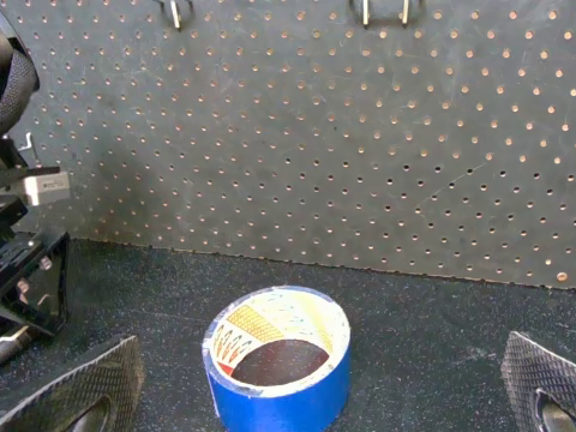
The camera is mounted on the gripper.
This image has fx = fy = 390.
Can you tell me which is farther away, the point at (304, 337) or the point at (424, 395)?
point at (304, 337)
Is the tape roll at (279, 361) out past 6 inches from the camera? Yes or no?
yes
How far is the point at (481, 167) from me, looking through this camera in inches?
12.3
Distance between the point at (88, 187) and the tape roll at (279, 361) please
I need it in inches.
11.6
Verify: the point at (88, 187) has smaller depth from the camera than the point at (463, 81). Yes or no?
no
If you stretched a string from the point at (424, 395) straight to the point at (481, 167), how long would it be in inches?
7.3
